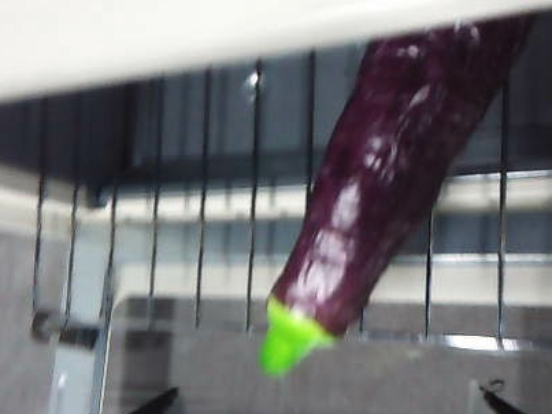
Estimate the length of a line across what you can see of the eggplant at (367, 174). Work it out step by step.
Physical size ~ 3.5 cm
Opposite edges: (326, 150), (429, 211)
Apparent size = sqrt((429 - 326)**2 + (211 - 150)**2) = 120 px
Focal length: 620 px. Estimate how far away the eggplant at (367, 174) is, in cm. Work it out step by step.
Depth = focal length * physical size / apparent size = 620 * 3.5 / 120 = 18.1 cm
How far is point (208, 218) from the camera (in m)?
0.282
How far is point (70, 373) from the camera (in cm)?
30.9
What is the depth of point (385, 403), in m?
0.284
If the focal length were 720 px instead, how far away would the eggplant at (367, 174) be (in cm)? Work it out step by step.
Depth = focal length * physical size / apparent size = 720 * 3.5 / 120 = 21.0 cm
